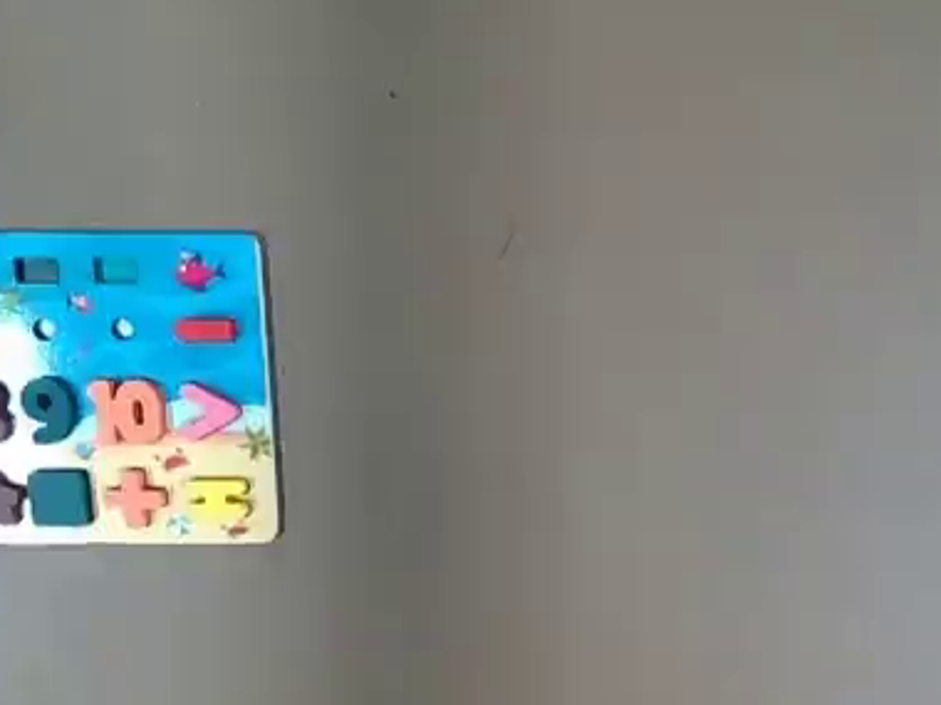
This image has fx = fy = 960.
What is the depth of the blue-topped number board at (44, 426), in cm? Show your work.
Physical span ≈ 17.9 cm
Endpoints: (44, 231), (44, 542)
Span in the image = 542 - 231 = 311 px
Depth = focal length * physical span / span in the image = 960 * 17.9 / 311 = 55.3 cm
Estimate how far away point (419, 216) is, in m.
0.531
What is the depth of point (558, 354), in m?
0.547
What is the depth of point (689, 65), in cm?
51.2
